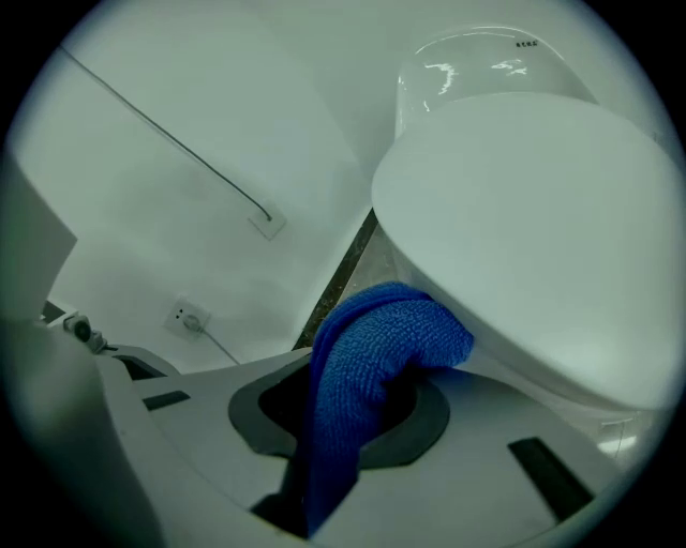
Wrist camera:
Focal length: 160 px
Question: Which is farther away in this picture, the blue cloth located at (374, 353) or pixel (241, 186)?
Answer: Pixel (241, 186)

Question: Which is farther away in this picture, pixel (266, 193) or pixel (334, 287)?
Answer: Pixel (334, 287)

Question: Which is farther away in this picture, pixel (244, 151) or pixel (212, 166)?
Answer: Pixel (244, 151)

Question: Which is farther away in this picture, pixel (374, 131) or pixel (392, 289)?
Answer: Pixel (374, 131)

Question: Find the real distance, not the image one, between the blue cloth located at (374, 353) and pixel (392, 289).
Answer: 0.032 m

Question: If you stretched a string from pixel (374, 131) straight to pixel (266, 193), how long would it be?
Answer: 0.565 m

